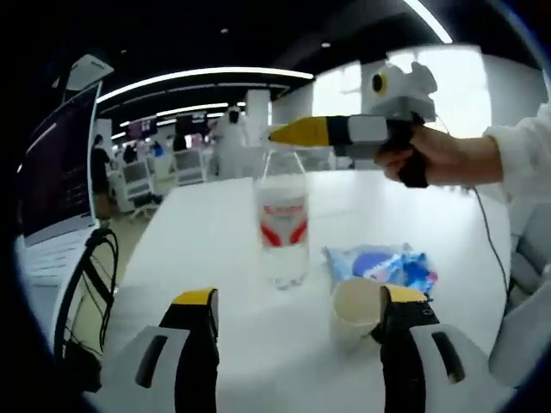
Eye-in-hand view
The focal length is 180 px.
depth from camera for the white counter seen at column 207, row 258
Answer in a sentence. The white counter seen at column 207, row 258 appears at a camera distance of 0.350 m.
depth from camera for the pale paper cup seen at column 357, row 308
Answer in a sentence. The pale paper cup seen at column 357, row 308 appears at a camera distance of 0.185 m.
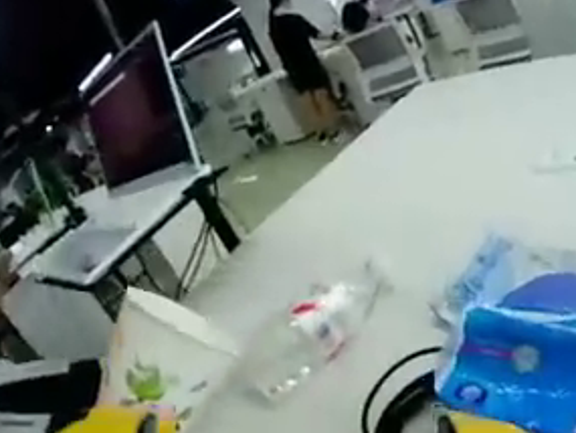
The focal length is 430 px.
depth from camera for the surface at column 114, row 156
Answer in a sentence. The surface at column 114, row 156 appears at a camera distance of 0.784 m.
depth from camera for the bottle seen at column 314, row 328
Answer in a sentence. The bottle seen at column 314, row 328 appears at a camera distance of 0.357 m.
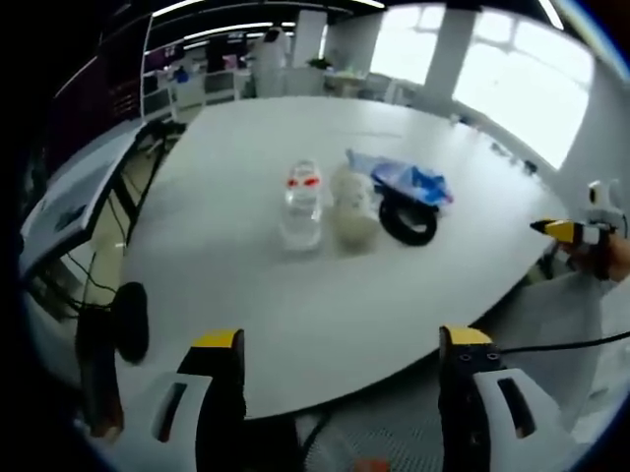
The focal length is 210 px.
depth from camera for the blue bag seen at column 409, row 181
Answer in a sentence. The blue bag seen at column 409, row 181 appears at a camera distance of 0.315 m.
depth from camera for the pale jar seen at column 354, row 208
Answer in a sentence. The pale jar seen at column 354, row 208 appears at a camera distance of 0.256 m.
